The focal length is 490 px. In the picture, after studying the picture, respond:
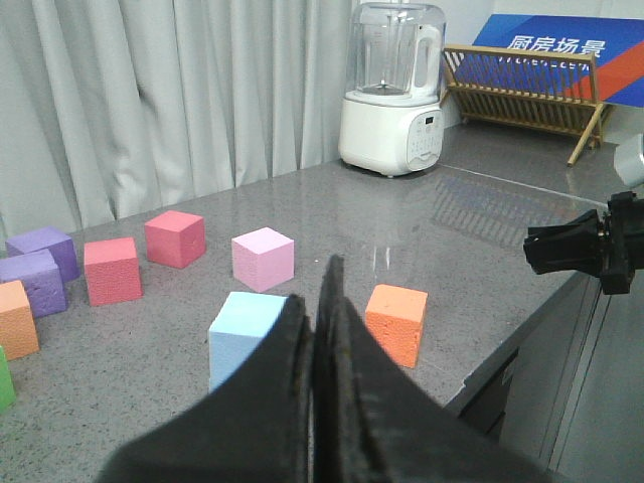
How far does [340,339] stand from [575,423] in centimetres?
147.5

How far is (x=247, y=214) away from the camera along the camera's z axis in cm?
90.8

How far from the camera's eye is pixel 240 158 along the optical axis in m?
1.03

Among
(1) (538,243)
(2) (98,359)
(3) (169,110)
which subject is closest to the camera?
(1) (538,243)

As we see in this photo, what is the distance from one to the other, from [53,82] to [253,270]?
40.5cm

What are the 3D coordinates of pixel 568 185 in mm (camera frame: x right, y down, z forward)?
(554, -76, 1123)

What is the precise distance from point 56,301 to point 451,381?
0.47m

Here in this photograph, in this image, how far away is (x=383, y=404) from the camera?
0.239ft

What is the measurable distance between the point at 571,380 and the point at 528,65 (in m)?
0.84

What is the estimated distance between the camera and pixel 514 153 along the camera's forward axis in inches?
53.69

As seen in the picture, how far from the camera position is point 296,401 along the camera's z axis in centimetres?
7.9

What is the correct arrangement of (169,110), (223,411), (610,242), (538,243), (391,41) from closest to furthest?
(223,411) → (610,242) → (538,243) → (169,110) → (391,41)

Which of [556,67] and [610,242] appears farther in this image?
[556,67]

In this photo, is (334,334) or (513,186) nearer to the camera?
(334,334)

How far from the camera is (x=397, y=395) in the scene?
0.250 feet

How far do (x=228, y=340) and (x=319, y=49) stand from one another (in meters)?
0.84

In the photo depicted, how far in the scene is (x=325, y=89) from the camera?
3.785 ft

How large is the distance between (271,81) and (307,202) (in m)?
0.27

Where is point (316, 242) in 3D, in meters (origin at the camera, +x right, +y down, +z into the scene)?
(-0.011, 0.038, 0.817)

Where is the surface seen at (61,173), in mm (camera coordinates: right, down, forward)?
(-415, -73, 791)

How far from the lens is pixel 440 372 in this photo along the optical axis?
532mm

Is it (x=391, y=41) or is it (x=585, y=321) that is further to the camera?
(x=585, y=321)

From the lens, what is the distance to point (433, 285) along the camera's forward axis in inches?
27.57
